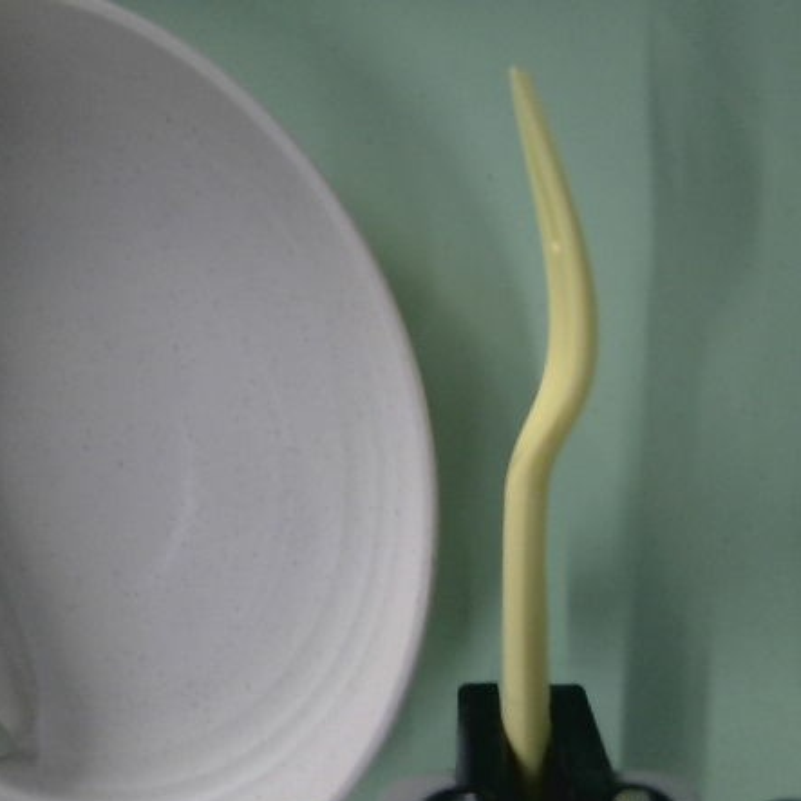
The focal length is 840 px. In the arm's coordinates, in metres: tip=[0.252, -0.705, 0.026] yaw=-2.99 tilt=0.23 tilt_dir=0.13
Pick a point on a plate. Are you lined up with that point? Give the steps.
Plate: at (163, 480)
Where the gripper would land: (535, 702)
Error right in the image ≈ -0.081 m
Error up in the image ≈ 0.048 m
Image right, in the arm's axes = (cos(yaw), sin(yaw)) = (cos(-2.99), sin(-2.99)) = (-0.989, -0.151)
Image up, in the arm's axes = (-sin(yaw), cos(yaw)) = (0.151, -0.989)
Move = error right × image right + error up × image up = -0.081 × (-0.989, -0.151) + 0.048 × (0.151, -0.989) = (0.087, -0.035) m
Goal = tip + move = (0.252, -0.705) + (0.087, -0.035) = (0.339, -0.740) m
Length of the move = √(0.087² + (-0.035)²) = 0.094 m
Lined up (within 0.02 m)? 0.094 ≥ 0.02, so no
